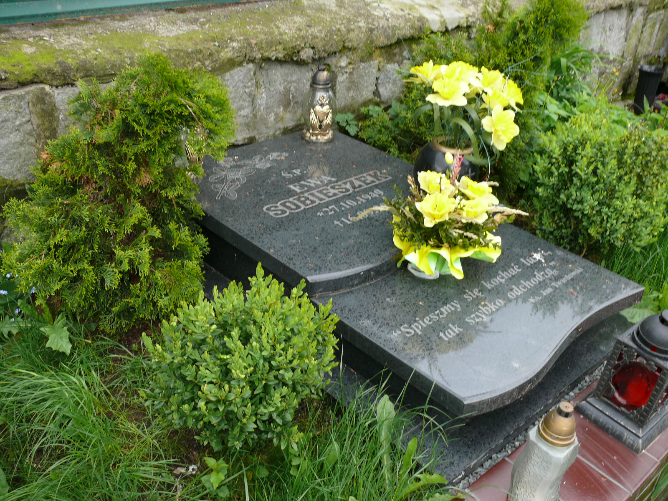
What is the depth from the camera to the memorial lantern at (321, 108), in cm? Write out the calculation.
Opposite edges: (324, 66), (317, 142)
Real size across the view: about 29.6 cm
Apparent size = sqrt((324 - 317)^2 + (142 - 66)^2) = 76 px
Focal length: about 680 px
Distance from the camera = focal length * real size / apparent size = 680 * 29.6 / 76 = 264.8 cm
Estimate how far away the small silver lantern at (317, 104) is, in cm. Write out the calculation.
Opposite edges: (325, 66), (316, 142)
Real size across the view: about 29.6 cm
Apparent size = sqrt((325 - 316)^2 + (142 - 66)^2) = 77 px
Distance from the camera = focal length * real size / apparent size = 680 * 29.6 / 77 = 261.4 cm
